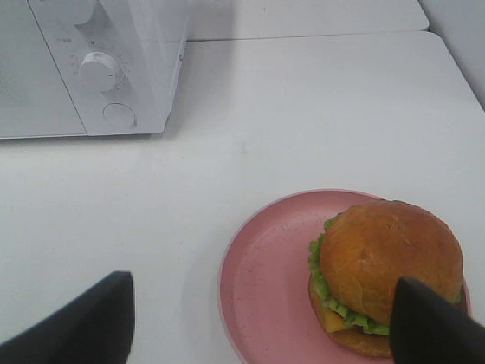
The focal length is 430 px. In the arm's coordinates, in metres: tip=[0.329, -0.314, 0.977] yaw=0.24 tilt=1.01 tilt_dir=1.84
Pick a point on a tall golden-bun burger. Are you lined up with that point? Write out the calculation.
Tall golden-bun burger: pixel (387, 273)
Where the gripper would land, going straight down: below the picture
Gap right in the picture: about 0.078 m
Gap up in the picture: about 0.082 m
Picture right, in the arm's axes = (cos(yaw), sin(yaw)) = (cos(0.24), sin(0.24)) = (0.971, 0.238)
Picture up, in the arm's axes = (-sin(yaw), cos(yaw)) = (-0.238, 0.971)
Move = gap right * picture right + gap up * picture up = 0.078 * (0.971, 0.238) + 0.082 * (-0.238, 0.971) = (0.056, 0.098) m
Target = tip + move = (0.329, -0.314) + (0.056, 0.098) = (0.385, -0.216) m
Length of the move = sqrt(0.056^2 + 0.098^2) = 0.113 m
Lined up (within 0.02 m)? 0.113 >= 0.02, so no
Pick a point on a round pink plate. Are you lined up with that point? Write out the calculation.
Round pink plate: pixel (267, 295)
Where the gripper would land, going straight down: below the picture
Gap right in the picture: about -0.004 m
Gap up in the picture: about 0.106 m
Picture right, in the arm's axes = (cos(yaw), sin(yaw)) = (cos(0.24), sin(0.24)) = (0.971, 0.238)
Picture up, in the arm's axes = (-sin(yaw), cos(yaw)) = (-0.238, 0.971)
Move = gap right * picture right + gap up * picture up = -0.004 * (0.971, 0.238) + 0.106 * (-0.238, 0.971) = (-0.029, 0.102) m
Target = tip + move = (0.329, -0.314) + (-0.029, 0.102) = (0.300, -0.212) m
Length of the move = sqrt((-0.029)^2 + 0.102^2) = 0.106 m
Lined up (within 0.02 m)? 0.106 >= 0.02, so no
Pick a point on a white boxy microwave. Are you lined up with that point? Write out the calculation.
White boxy microwave: pixel (86, 70)
Where the gripper would land, going straight down: below the picture
Gap right in the picture: about -0.184 m
Gap up in the picture: about 0.319 m
Picture right, in the arm's axes = (cos(yaw), sin(yaw)) = (cos(0.24), sin(0.24)) = (0.971, 0.238)
Picture up, in the arm's axes = (-sin(yaw), cos(yaw)) = (-0.238, 0.971)
Move = gap right * picture right + gap up * picture up = -0.184 * (0.971, 0.238) + 0.319 * (-0.238, 0.971) = (-0.255, 0.266) m
Target = tip + move = (0.329, -0.314) + (-0.255, 0.266) = (0.074, -0.048) m
Length of the move = sqrt((-0.255)^2 + 0.266^2) = 0.368 m
Lined up (within 0.02 m)? 0.368 >= 0.02, so no
